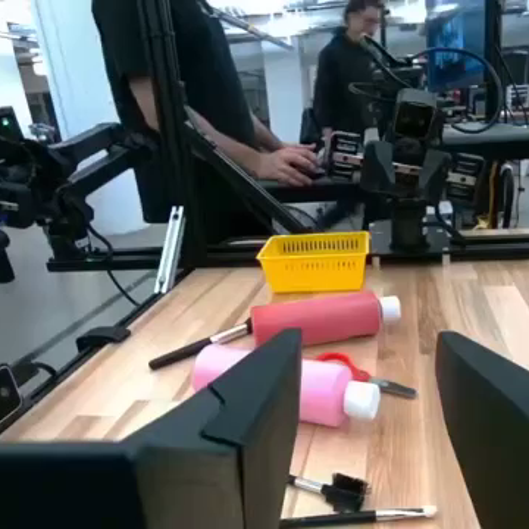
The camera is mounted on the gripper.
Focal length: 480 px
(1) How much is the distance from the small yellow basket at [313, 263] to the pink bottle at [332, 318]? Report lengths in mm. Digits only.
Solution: 161
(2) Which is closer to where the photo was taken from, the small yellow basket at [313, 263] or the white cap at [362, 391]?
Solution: white cap
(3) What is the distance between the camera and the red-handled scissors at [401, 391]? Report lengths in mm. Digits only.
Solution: 423
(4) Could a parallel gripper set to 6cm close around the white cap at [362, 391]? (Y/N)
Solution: Y
